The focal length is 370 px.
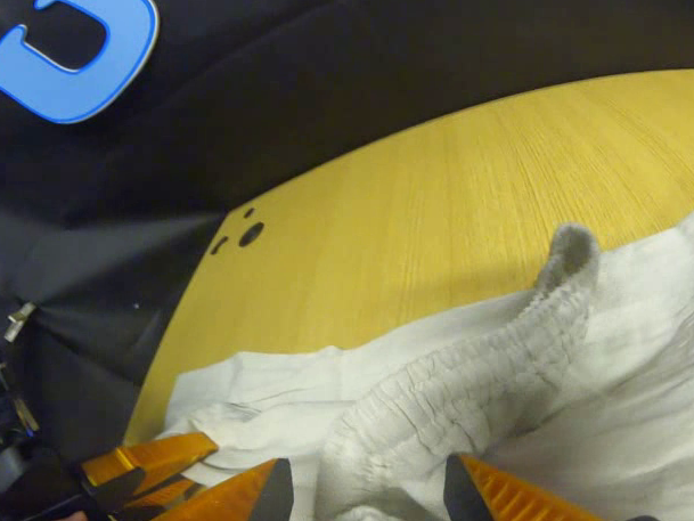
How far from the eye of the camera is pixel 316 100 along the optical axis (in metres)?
0.54

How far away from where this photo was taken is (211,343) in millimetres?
480

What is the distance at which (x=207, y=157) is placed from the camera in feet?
2.17

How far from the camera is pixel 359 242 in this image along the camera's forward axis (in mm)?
449

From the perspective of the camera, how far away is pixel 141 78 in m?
0.46

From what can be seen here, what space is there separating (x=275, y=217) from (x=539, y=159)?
454 millimetres

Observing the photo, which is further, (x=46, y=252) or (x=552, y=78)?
(x=46, y=252)

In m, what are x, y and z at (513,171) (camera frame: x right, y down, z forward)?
(0.192, -0.124, 0.387)

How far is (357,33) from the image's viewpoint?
0.41 m

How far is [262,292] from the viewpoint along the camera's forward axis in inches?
19.43

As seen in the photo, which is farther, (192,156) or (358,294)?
(192,156)

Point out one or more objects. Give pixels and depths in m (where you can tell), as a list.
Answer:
- wooden table (443, 197): 0.422 m
- elastic waistband (466, 391)

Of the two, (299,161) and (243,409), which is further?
(299,161)

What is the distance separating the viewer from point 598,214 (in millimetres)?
279

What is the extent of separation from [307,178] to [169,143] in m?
0.29

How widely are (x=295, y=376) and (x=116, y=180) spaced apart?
0.68 metres

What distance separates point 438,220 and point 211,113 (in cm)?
44.5

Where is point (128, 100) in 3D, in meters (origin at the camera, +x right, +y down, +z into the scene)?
(-0.381, -0.336, 0.507)
